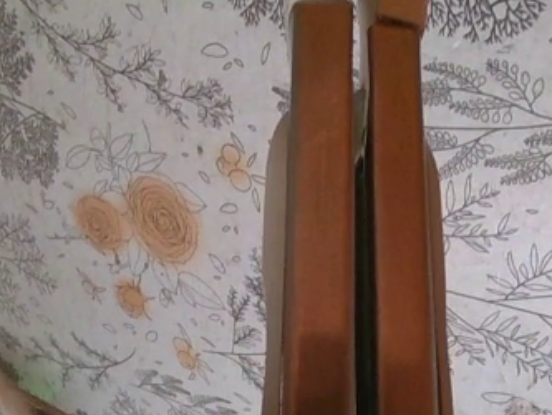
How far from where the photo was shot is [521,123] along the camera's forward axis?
170 millimetres

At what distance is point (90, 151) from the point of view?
11.16 inches

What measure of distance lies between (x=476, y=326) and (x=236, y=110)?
0.356ft

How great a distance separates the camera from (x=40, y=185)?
1.033 ft

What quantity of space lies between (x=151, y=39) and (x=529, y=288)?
15.4cm

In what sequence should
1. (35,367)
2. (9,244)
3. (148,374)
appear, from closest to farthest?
1. (148,374)
2. (9,244)
3. (35,367)

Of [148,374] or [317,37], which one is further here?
[148,374]

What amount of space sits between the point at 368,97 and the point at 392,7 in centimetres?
1.3

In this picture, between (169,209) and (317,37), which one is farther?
(169,209)

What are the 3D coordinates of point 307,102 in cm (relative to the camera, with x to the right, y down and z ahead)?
(0.4, -1.3, 8.3)

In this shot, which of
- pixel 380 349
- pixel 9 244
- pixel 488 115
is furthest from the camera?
pixel 9 244

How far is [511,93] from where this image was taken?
0.169 meters

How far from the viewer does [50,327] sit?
366mm

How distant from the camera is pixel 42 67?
0.280 metres

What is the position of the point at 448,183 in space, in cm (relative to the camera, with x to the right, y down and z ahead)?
(5.1, -0.7, 18.9)

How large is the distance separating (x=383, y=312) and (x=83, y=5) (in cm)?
21.4

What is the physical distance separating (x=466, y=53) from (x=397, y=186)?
10.7cm

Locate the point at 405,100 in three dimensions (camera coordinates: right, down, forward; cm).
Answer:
(1.7, -1.4, 8.4)

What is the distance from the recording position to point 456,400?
0.715ft

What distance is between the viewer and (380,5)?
0.088 metres

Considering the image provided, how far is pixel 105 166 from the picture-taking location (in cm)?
28.2

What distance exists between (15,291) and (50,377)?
2.32 inches

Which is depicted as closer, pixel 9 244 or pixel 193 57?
pixel 193 57
